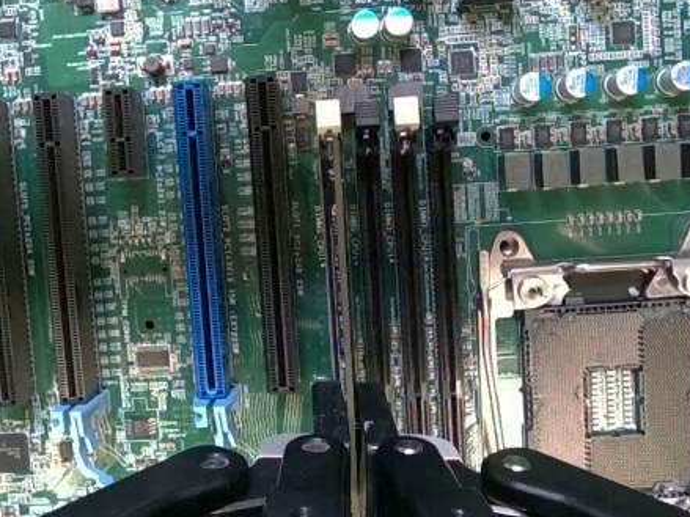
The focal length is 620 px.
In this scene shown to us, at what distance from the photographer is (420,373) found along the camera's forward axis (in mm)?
184

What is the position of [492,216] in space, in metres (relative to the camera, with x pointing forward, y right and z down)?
(0.182, 0.043, -0.012)

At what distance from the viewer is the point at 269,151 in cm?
17.3

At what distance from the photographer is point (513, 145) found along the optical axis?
7.10 inches

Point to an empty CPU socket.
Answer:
(615, 392)

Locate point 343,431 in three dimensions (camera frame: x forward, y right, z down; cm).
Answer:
(12.5, 0.0, 3.4)

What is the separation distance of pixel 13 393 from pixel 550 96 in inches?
6.99

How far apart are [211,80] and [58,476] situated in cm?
13.0

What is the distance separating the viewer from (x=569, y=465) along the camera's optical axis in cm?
10.8

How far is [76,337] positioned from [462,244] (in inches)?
4.55

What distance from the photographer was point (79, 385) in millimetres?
176

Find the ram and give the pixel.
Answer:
(349,355)

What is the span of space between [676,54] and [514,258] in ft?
0.24

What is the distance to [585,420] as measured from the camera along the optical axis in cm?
18.9

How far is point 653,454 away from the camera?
19.0cm

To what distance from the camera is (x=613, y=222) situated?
18.4 cm
